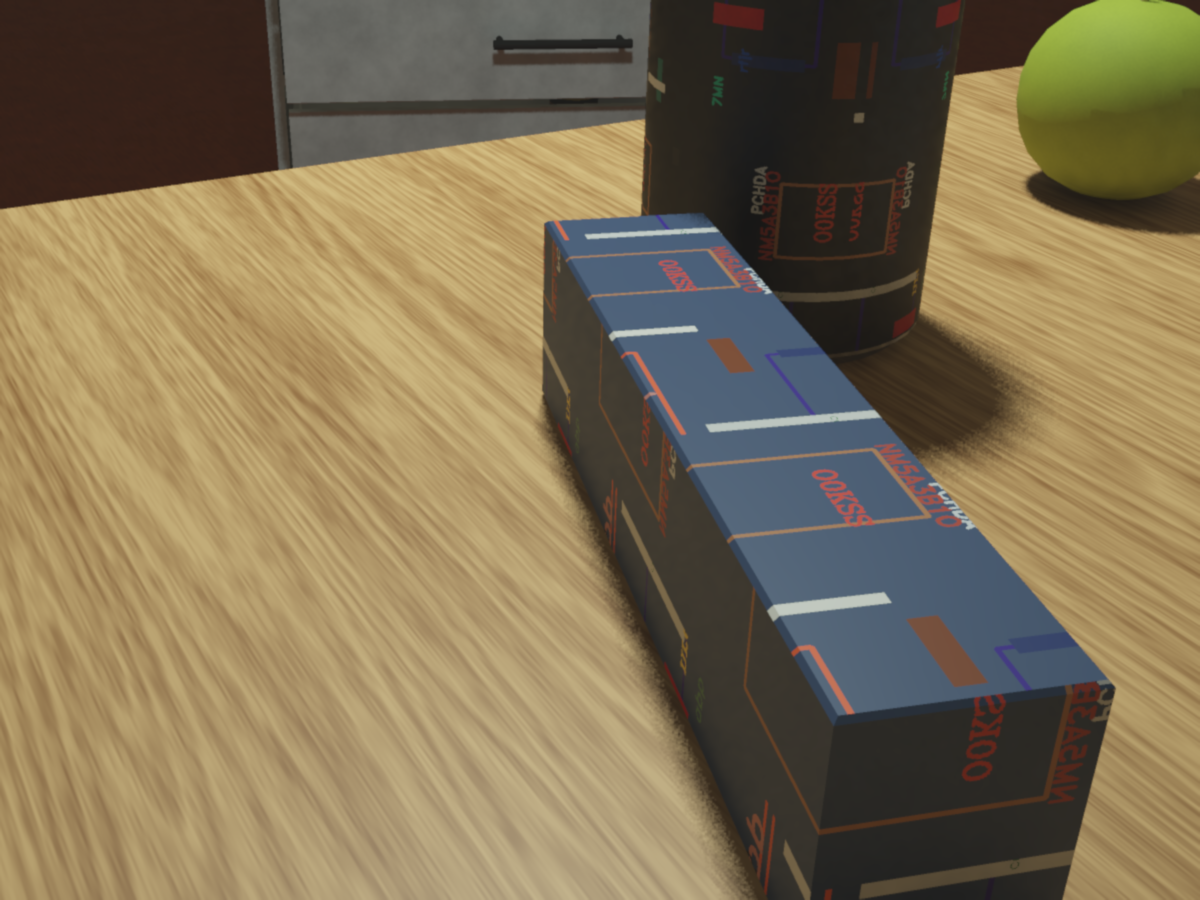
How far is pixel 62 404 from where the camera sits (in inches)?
12.79

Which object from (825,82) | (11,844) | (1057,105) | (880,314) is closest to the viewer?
(11,844)

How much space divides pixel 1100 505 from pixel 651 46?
0.149 m

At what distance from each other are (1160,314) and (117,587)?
0.279 metres

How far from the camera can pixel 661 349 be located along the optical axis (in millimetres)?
258

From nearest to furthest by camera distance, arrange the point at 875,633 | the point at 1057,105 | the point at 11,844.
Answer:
the point at 875,633
the point at 11,844
the point at 1057,105

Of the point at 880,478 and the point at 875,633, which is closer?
the point at 875,633

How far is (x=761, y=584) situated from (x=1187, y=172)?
1.066ft

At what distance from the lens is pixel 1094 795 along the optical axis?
221 mm

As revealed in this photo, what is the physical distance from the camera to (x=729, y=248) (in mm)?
304

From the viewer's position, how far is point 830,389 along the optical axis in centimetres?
24.6

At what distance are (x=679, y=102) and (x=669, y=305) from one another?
78 millimetres

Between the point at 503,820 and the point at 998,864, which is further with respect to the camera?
the point at 503,820

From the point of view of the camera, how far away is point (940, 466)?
311 millimetres

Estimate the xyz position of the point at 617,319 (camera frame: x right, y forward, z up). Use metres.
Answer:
(0.003, 0.269, 0.024)

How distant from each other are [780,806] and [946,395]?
0.174m

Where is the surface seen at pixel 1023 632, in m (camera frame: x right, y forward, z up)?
(0.055, 0.185, -0.024)

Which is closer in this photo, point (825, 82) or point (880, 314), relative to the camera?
point (825, 82)

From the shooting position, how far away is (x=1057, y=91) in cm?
44.8

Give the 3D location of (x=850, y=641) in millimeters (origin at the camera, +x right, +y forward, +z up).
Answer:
(32, 182, -24)

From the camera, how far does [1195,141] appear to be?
0.442 meters

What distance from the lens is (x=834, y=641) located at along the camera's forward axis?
182mm
